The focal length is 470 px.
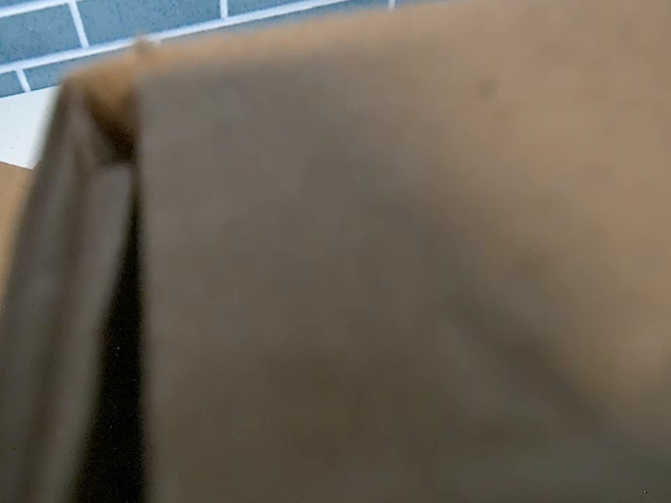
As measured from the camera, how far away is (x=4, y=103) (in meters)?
0.345

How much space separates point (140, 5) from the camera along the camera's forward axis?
0.392 meters

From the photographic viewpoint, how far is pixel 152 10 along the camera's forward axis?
40.0 centimetres

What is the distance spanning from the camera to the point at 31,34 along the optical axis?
1.207 ft

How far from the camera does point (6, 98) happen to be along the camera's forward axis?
1.148 feet

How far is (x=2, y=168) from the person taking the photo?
0.231m
